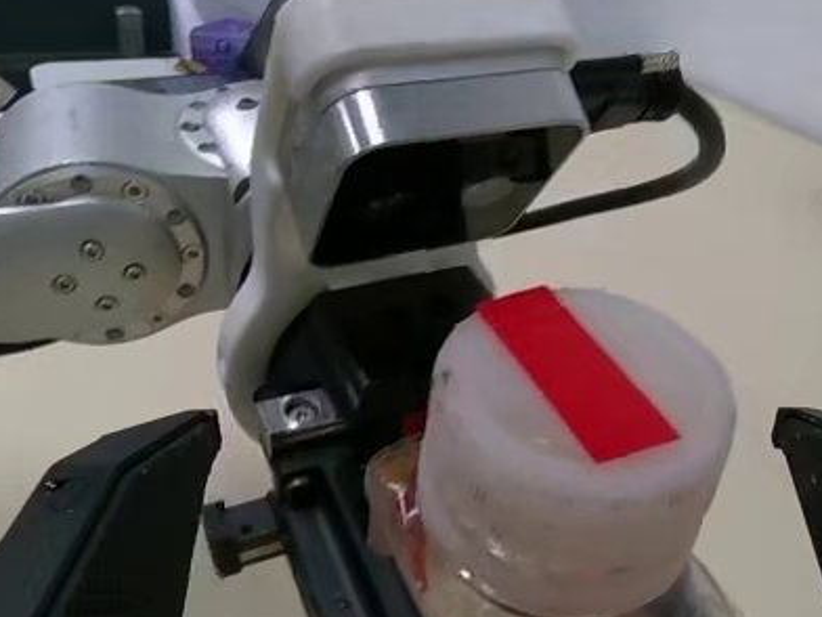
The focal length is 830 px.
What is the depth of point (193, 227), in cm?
20.3
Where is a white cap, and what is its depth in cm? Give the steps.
Position in the image: (563, 534)
Edge pixels: (430, 407), (711, 501)
Size in the image = √((711 − 430)² + (501 − 407)²) = 296 px
True size ≈ 3.9 cm
Distance from the camera = focal length × true size ÷ size in the image = 830 × 3.9 ÷ 296 = 10.9 cm
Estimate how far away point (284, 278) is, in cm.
15.8
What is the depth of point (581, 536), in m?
0.104
